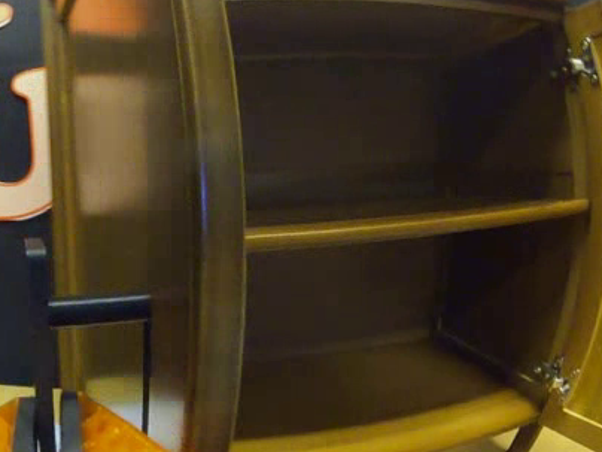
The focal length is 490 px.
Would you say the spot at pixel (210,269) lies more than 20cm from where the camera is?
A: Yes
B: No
B: No
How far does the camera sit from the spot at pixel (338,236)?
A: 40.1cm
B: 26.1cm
A: 40.1cm
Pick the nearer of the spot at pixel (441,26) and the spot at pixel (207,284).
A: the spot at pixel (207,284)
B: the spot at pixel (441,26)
A: the spot at pixel (207,284)
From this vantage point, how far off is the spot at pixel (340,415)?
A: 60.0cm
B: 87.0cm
A: 60.0cm
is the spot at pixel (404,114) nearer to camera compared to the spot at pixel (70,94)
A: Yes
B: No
B: No
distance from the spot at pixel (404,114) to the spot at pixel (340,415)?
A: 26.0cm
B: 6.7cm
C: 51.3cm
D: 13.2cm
C: 51.3cm
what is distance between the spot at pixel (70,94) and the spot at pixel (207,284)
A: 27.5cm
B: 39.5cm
A: 27.5cm
